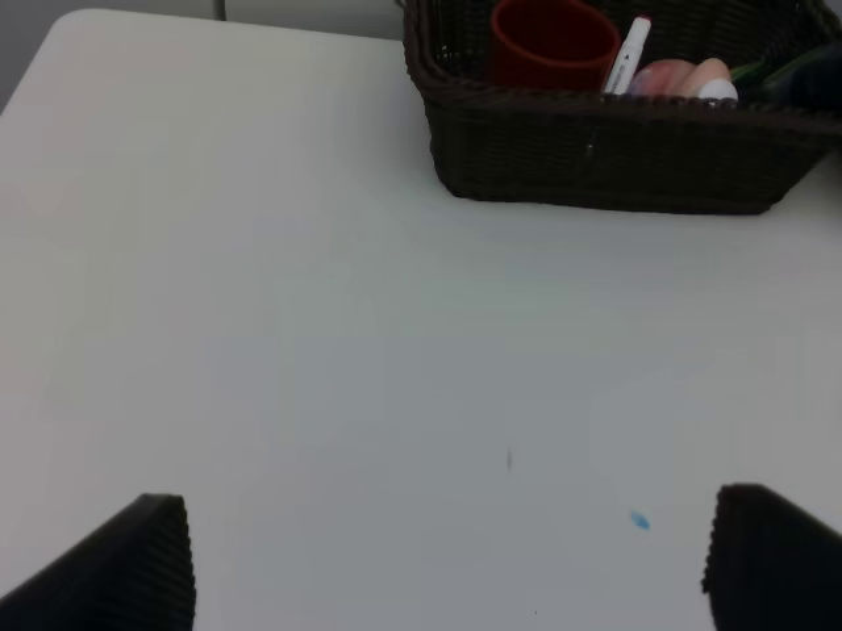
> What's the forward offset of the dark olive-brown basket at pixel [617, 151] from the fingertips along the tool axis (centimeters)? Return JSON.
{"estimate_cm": 40.2}
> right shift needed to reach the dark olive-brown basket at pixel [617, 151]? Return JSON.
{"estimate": true}
